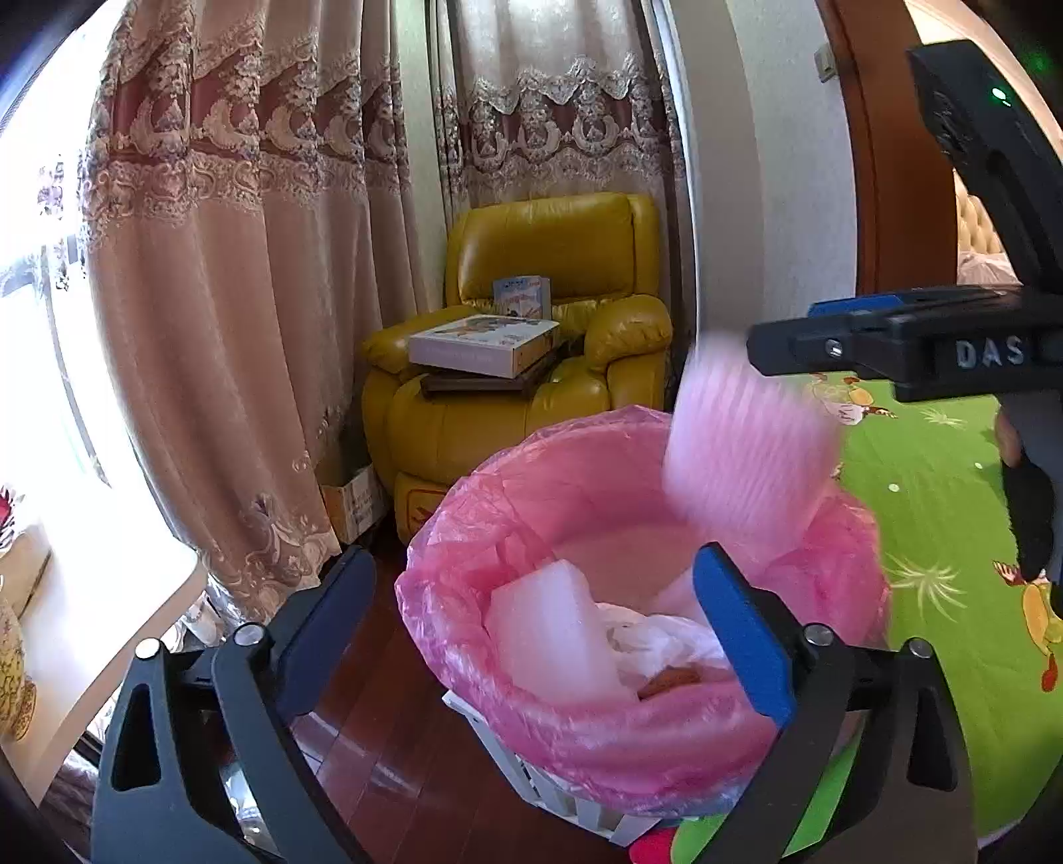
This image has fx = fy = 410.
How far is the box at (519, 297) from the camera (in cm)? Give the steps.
True size ≈ 19.1 cm
Endpoints: (493, 297), (550, 297)
Apparent size = 550 − 493 = 57 px
Distance = focal length × true size / apparent size = 410 × 19.1 / 57 = 137.4 cm
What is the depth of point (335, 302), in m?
1.143
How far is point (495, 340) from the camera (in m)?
0.980
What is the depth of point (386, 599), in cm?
108.2
